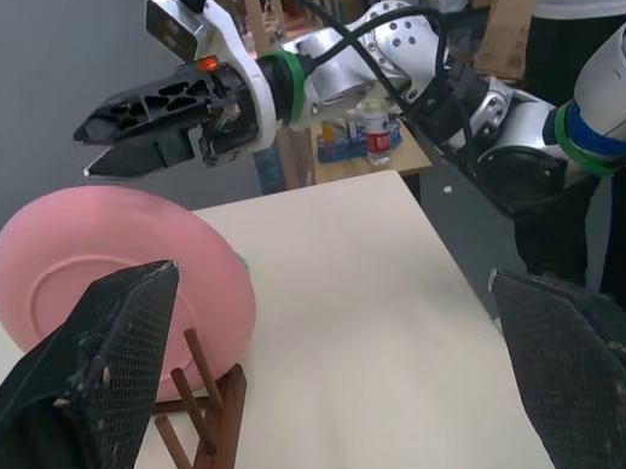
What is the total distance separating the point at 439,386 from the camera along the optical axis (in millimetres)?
358

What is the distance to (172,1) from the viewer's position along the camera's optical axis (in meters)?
0.267

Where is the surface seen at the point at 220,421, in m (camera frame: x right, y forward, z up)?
(-0.067, 0.335, -0.135)

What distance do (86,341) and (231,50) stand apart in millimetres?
244

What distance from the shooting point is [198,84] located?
0.265 metres

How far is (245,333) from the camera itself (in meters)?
0.332

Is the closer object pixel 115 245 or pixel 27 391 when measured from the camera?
pixel 27 391

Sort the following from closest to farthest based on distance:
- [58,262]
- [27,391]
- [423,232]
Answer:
1. [27,391]
2. [58,262]
3. [423,232]

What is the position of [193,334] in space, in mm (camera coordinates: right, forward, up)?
(-77, 305, -65)

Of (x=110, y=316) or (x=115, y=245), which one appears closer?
(x=110, y=316)

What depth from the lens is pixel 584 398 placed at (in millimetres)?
71

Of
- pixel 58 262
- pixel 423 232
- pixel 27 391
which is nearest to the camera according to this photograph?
pixel 27 391

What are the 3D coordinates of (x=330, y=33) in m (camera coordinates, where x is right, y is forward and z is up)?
(0.011, 0.318, 0.132)

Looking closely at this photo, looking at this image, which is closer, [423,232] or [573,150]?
[573,150]

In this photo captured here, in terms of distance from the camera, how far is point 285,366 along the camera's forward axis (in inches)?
15.90

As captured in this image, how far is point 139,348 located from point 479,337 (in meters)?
0.366

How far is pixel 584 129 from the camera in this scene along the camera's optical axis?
0.318 m

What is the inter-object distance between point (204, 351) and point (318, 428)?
0.103 meters

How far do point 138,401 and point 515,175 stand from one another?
13.28 inches

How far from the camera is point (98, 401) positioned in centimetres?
6.2

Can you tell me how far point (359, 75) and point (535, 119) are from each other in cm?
13.3

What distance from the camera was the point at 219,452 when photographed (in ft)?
1.029

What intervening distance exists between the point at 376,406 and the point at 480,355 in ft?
0.314
